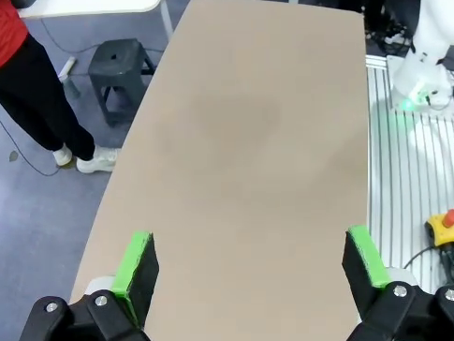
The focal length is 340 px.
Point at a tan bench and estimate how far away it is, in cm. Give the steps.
Location: (260, 129)
Edges: (114, 171), (367, 197)
Size in pixels = sqrt((367 - 114)^2 + (197 - 171)^2) = 254 px
Physical size: about 59.6 cm
Distance from the camera = focal length * physical size / size in pixels = 340 * 59.6 / 254 = 79.8 cm
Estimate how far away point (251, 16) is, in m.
1.056
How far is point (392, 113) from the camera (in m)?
1.011
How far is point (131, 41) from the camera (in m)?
1.699
